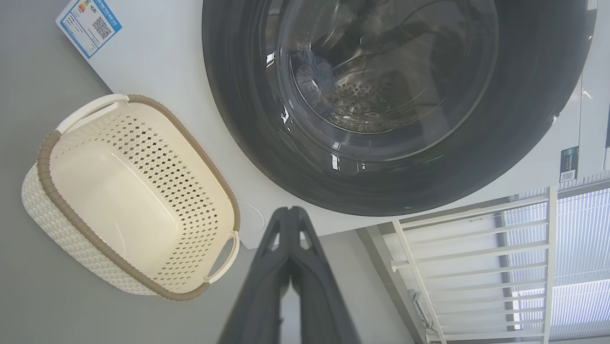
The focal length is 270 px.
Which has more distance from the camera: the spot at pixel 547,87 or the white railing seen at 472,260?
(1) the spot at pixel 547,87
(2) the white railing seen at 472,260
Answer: 2
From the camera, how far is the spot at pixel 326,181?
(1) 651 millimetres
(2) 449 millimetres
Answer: 2
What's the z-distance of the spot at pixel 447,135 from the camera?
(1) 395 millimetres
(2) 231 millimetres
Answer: 1
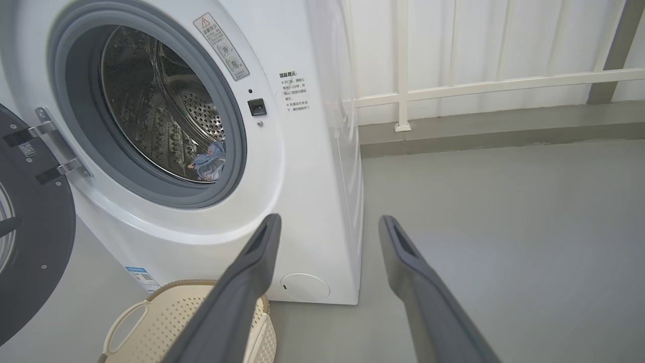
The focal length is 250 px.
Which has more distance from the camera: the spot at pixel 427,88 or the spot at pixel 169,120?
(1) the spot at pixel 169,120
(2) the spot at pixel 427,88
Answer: 2
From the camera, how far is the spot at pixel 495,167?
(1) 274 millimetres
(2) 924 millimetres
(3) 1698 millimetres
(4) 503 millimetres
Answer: 2
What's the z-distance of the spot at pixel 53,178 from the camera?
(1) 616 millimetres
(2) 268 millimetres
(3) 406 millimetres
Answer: 3
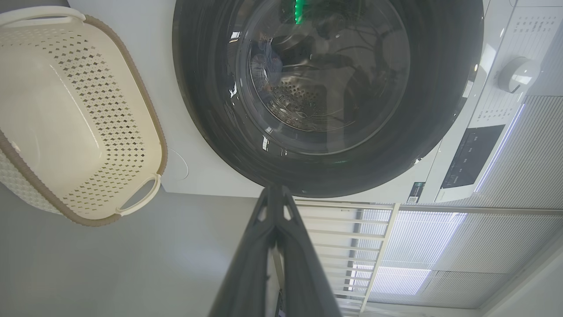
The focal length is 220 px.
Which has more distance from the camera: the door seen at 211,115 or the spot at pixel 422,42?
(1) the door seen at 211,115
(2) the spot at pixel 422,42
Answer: 1
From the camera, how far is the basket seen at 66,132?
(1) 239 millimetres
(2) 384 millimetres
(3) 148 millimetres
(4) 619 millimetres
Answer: 2
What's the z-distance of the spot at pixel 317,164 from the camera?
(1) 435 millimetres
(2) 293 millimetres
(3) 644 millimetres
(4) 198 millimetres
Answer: 1
